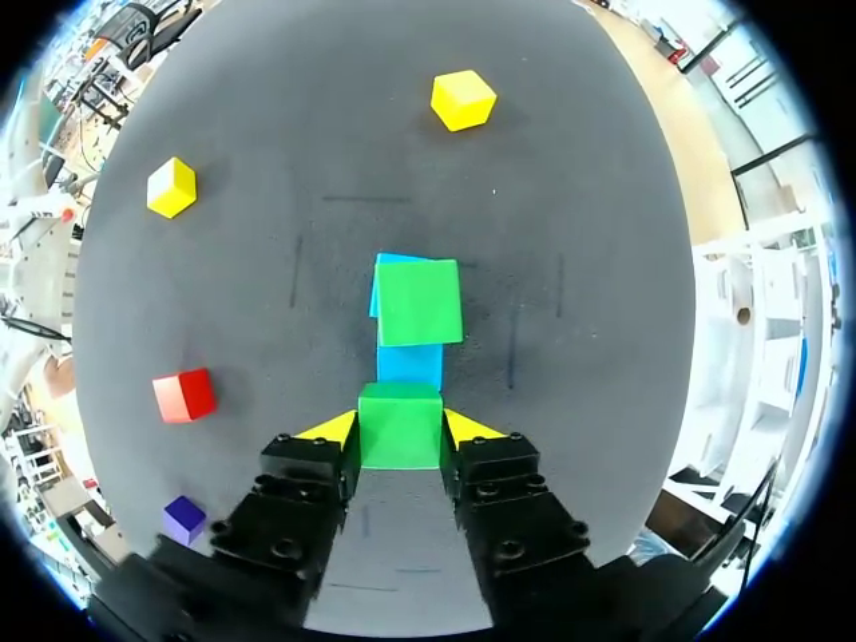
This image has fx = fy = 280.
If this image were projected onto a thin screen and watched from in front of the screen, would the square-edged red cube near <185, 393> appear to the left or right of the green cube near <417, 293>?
left
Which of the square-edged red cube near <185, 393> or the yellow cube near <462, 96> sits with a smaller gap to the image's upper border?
the yellow cube
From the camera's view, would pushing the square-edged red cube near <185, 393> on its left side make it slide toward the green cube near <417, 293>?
yes
